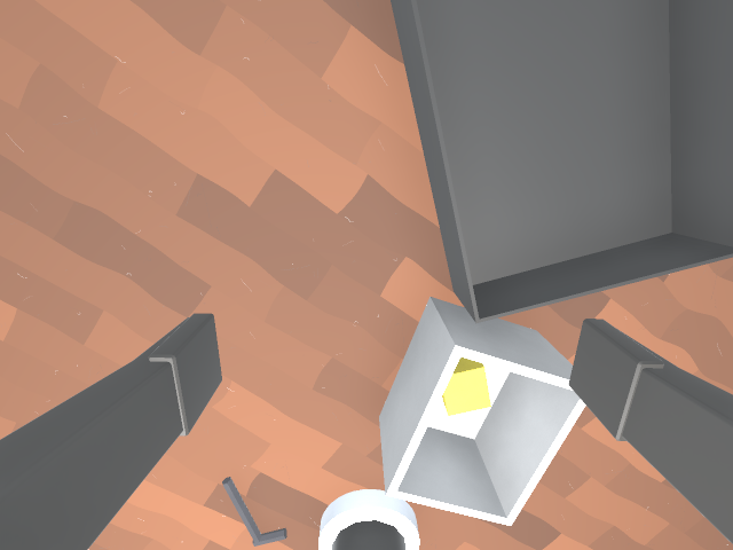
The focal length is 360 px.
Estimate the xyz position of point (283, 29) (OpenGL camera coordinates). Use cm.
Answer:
(-4.9, 14.6, -21.5)

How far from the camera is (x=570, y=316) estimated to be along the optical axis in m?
0.278

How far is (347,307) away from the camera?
27.1cm

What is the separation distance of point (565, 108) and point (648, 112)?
5.4 centimetres

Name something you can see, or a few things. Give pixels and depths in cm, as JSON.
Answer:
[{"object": "block", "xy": [466, 389], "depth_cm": 27.0}, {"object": "bin", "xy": [572, 141], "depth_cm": 23.6}, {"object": "hex key", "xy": [249, 519], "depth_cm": 32.5}]

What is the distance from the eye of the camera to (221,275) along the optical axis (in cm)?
26.1

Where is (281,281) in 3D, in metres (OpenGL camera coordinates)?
(-0.062, -0.005, -0.263)

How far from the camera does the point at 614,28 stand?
0.710 ft

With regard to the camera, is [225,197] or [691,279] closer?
[225,197]

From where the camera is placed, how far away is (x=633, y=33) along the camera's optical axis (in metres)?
0.218

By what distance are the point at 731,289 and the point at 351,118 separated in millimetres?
308

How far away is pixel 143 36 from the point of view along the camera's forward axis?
21.5 centimetres

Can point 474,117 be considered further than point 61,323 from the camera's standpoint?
No

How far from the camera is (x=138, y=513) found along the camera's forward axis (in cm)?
32.8

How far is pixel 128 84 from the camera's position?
22.2 cm

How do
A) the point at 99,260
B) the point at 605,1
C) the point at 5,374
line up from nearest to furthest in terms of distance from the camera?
the point at 605,1, the point at 99,260, the point at 5,374

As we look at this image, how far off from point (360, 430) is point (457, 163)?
224 millimetres

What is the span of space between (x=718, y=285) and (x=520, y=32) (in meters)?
0.237
